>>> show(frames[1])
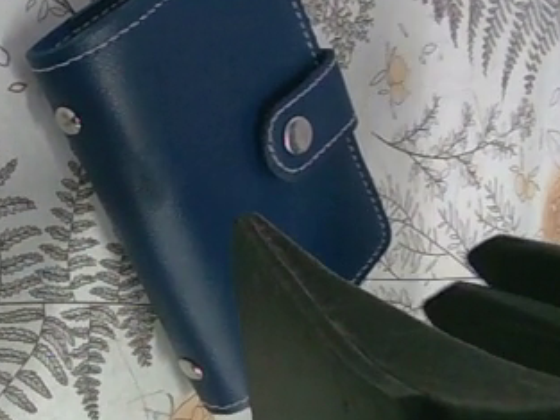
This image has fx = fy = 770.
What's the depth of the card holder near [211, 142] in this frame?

17.8 centimeters

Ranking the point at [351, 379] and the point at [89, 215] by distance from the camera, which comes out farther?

the point at [89, 215]

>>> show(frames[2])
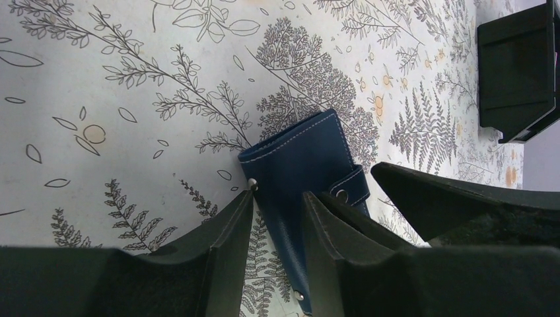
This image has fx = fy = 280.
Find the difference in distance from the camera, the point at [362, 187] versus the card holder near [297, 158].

2.9 centimeters

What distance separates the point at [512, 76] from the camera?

37.1 centimeters

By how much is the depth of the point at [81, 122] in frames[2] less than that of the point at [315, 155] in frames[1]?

9.8 centimeters

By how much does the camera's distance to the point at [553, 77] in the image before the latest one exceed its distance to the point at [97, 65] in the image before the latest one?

21.6 centimeters

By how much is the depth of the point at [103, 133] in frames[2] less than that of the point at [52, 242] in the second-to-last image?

5.9 centimeters

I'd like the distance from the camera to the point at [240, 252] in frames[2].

11.5 centimeters

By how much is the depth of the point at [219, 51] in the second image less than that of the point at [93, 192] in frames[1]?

3.1 centimeters

